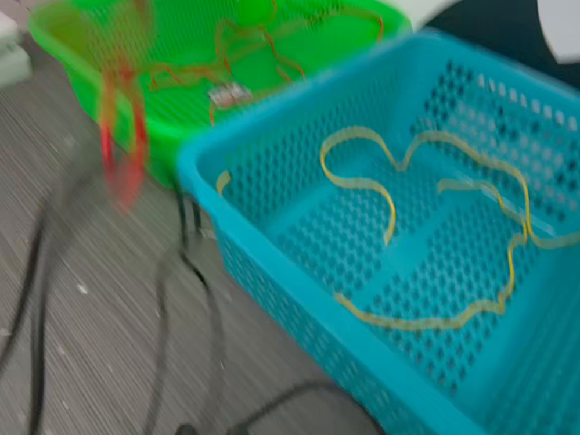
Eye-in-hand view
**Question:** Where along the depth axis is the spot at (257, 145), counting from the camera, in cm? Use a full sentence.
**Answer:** The spot at (257, 145) lies at roughly 28.8 centimetres from the camera.

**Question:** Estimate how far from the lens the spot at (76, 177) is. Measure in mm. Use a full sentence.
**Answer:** The estimated depth of the spot at (76, 177) from the camera is 344 millimetres.

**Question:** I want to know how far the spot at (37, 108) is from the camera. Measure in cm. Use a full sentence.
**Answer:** Relative to the camera, the spot at (37, 108) sits at a depth of 39.4 centimetres.

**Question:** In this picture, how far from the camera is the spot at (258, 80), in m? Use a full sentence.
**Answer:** The camera is separated from the spot at (258, 80) by 0.509 metres.

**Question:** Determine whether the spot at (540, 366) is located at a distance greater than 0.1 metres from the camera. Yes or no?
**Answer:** Yes.

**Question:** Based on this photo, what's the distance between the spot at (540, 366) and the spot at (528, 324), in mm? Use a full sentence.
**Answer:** The segment joining the spot at (540, 366) and the spot at (528, 324) has a length of 54 millimetres.

